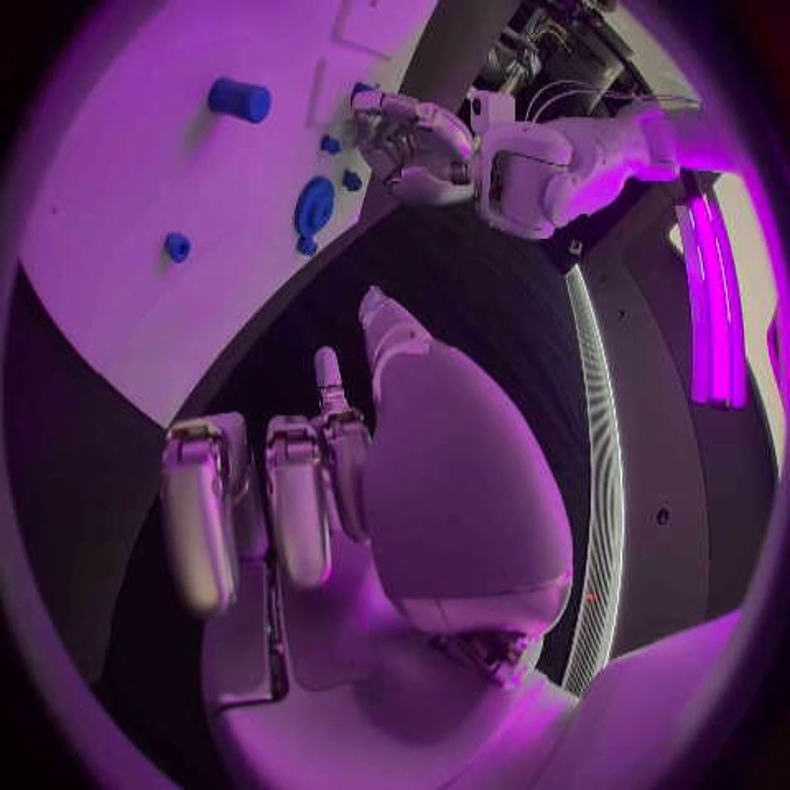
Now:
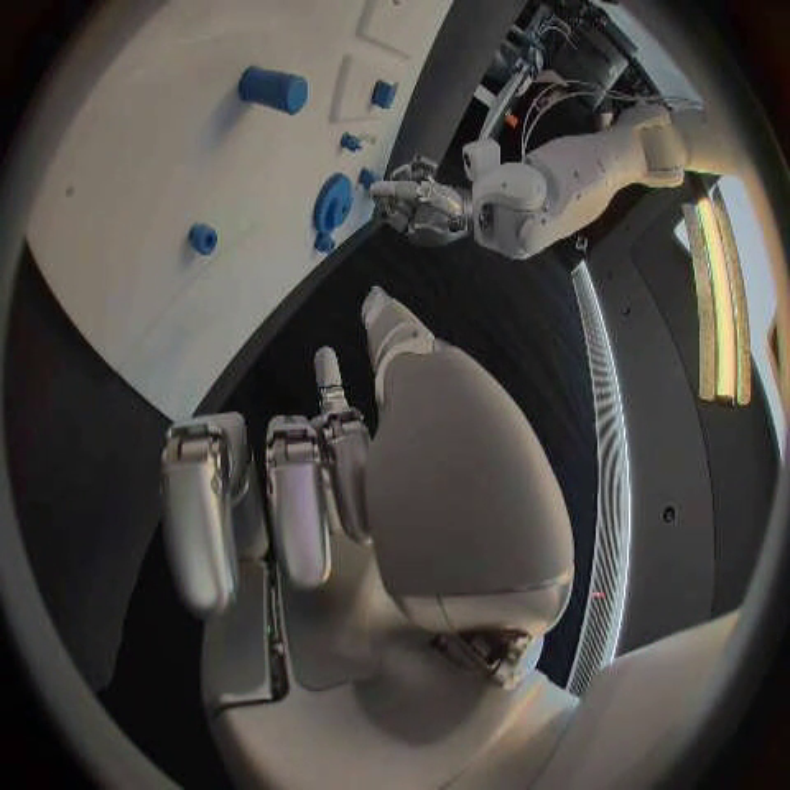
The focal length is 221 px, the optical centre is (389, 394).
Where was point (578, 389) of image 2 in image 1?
[571, 393]
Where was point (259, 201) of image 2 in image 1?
[236, 207]
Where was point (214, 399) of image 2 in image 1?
[200, 398]
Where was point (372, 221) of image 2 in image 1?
[359, 223]
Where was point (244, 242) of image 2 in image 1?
[222, 247]
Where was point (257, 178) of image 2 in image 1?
[233, 185]
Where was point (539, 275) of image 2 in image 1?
[533, 279]
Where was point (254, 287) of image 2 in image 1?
[234, 290]
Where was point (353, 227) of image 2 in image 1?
[338, 230]
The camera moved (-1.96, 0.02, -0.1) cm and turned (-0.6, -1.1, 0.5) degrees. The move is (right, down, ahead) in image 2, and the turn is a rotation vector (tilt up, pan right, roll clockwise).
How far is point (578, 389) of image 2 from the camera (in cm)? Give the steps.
Same point in image 1: (571, 393)
Lens distortion: too large to triangulate
Depth by eye ≈ 116.7 cm
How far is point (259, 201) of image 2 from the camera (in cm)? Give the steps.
Same point in image 1: (236, 207)
Lens distortion: too large to triangulate
Depth by eye ≈ 12.7 cm
